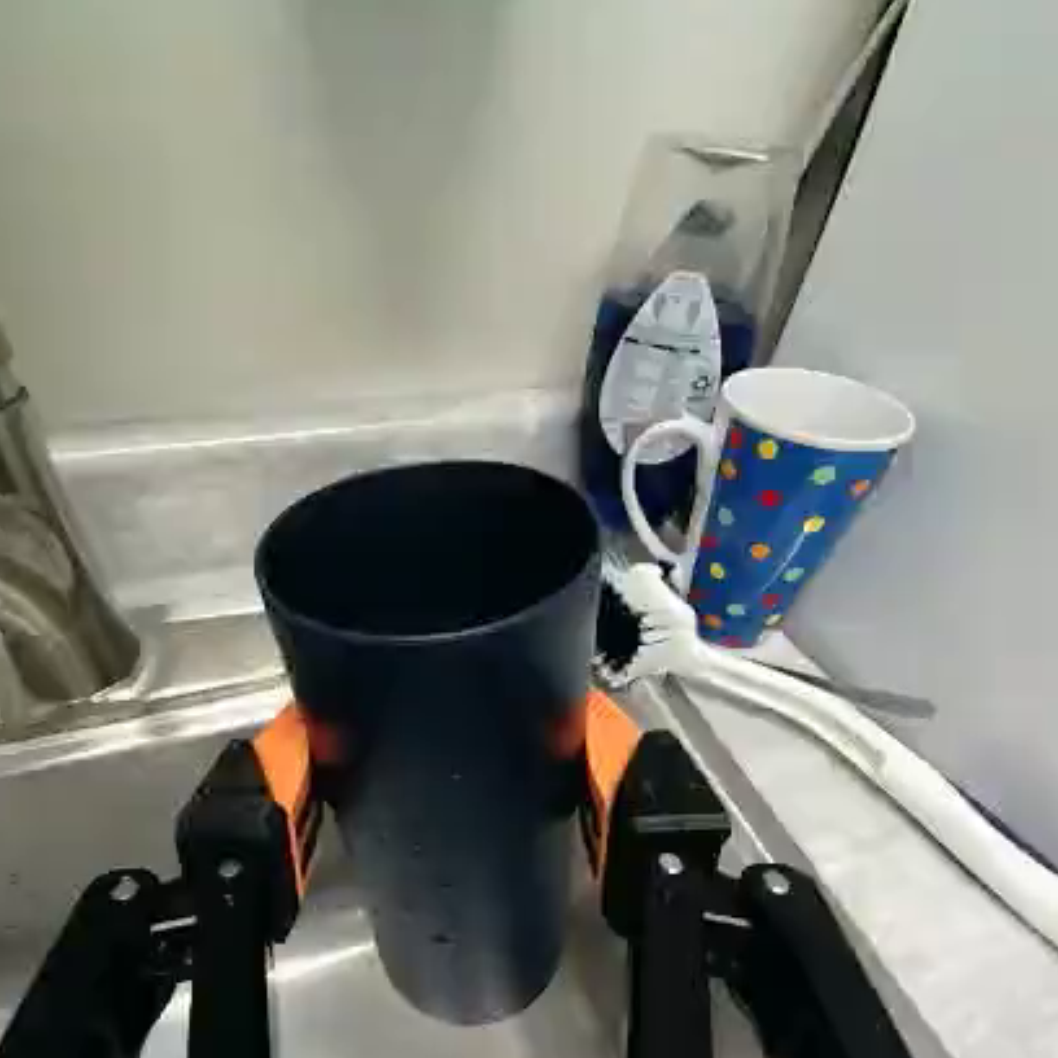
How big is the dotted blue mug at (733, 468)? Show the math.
True size ≈ 10.5 cm
Edges: (670, 421), (834, 544)
Size in pixels = √((834 − 670)² + (544 − 421)²) = 205 px
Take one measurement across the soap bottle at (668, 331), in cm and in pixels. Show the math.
True size ≈ 8.7 cm
Edges: (596, 312), (752, 354)
Size in pixels = √((752 − 596)² + (354 − 312)²) = 162 px
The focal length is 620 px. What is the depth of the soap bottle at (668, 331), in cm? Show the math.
Depth = focal length × true size ÷ size in pixels = 620 × 8.7 ÷ 162 = 33.3 cm
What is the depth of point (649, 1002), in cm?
9.8
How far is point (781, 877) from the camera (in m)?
0.12
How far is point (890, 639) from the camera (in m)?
0.33
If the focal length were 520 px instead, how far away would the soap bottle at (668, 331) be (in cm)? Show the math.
Depth = focal length × true size ÷ size in pixels = 520 × 8.7 ÷ 162 = 27.9 cm
